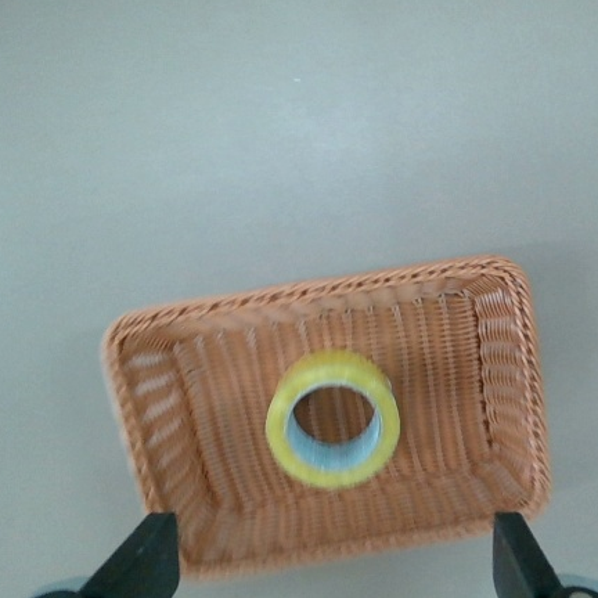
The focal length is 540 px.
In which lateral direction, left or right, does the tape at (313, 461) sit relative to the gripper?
Left.
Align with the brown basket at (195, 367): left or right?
Left.
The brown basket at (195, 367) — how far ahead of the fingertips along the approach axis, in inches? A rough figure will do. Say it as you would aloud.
Twelve inches.
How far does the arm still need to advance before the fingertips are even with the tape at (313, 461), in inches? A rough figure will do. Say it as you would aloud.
Eleven inches.
